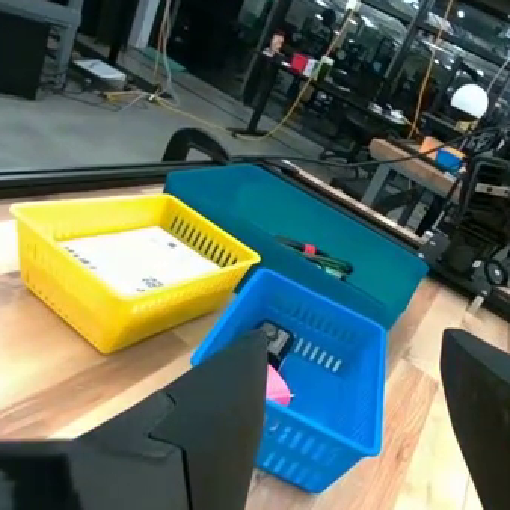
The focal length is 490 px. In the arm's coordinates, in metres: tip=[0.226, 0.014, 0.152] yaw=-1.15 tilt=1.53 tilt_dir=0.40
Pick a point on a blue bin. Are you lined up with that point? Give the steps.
Blue bin: at (322, 433)
Going straight down, the gripper lands: below the picture
Offset right in the picture: about 0.048 m
Offset up in the picture: about 0.112 m
Picture right, in the arm's axes = (cos(yaw), sin(yaw)) = (cos(-1.15), sin(-1.15)) = (0.408, -0.913)
Picture up, in the arm's axes = (-sin(yaw), cos(yaw)) = (0.913, 0.408)
Move = offset right * picture right + offset up * picture up = 0.048 * (0.408, -0.913) + 0.112 * (0.913, 0.408) = (0.122, 0.002) m
Goal = tip + move = (0.226, 0.014) + (0.122, 0.002) = (0.348, 0.016) m
Length of the move = sqrt(0.122^2 + 0.002^2) = 0.122 m
Lined up (within 0.02 m)? 0.122 >= 0.02, so no
